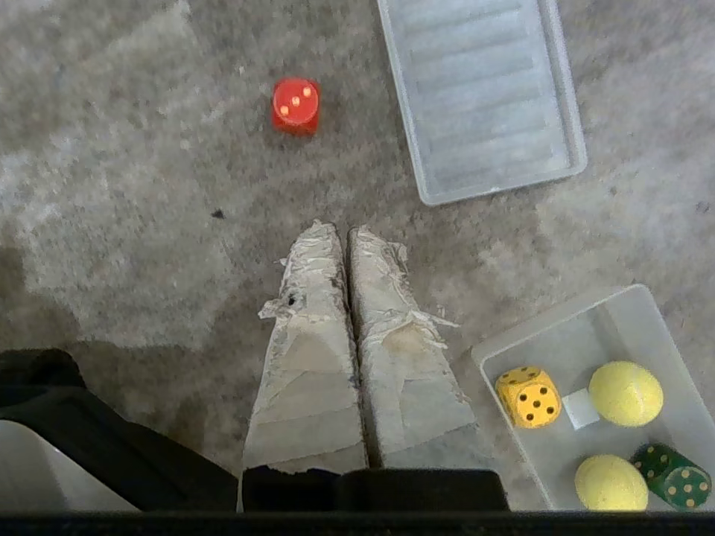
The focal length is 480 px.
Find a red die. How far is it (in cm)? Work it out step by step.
Location: (296, 106)
Endpoints: (272, 106), (319, 106)
Size in the image = 319 - 272 = 47 px
Physical size ≈ 4.8 cm
Distance = focal length · physical size / size in the image = 480 · 4.8 / 47 = 49.0 cm
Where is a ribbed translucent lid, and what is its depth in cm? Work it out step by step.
Location: (482, 97)
Endpoints: (399, 104), (569, 68)
Size in the image = √((569 - 399)² + (104 - 68)²) = 174 px
Physical size ≈ 18.2 cm
Distance = focal length · physical size / size in the image = 480 · 18.2 / 174 = 50.2 cm
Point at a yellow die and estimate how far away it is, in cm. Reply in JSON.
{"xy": [527, 397], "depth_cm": 48.9}
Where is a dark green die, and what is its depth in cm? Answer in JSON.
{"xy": [672, 476], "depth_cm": 47.9}
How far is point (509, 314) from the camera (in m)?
0.54
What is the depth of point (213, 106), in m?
0.55
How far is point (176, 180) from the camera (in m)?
0.55
